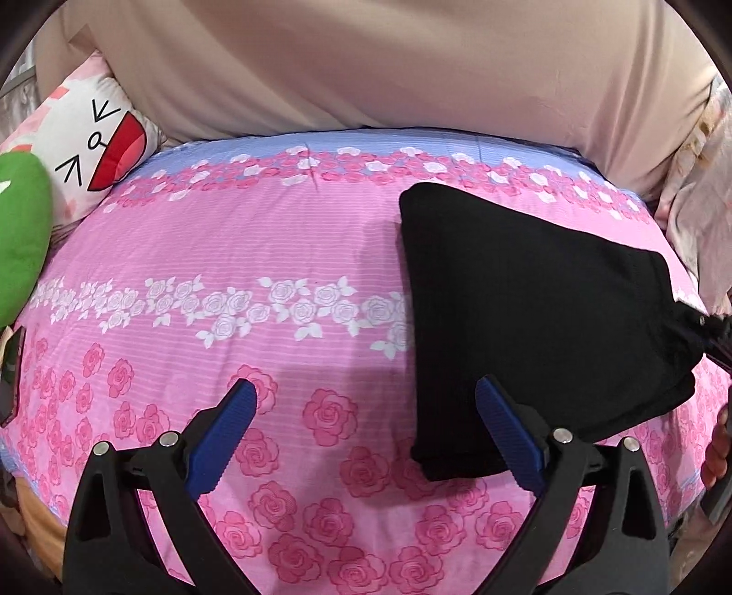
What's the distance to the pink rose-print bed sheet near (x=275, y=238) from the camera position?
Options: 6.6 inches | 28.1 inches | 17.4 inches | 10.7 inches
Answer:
10.7 inches
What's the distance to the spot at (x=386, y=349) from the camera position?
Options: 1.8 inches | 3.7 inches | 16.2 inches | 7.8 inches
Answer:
7.8 inches
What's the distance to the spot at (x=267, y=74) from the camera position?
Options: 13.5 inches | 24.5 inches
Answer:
13.5 inches
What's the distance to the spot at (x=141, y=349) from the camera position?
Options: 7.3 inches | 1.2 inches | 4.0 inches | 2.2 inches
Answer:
7.3 inches
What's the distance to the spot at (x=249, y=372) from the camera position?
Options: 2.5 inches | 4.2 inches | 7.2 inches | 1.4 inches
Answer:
7.2 inches
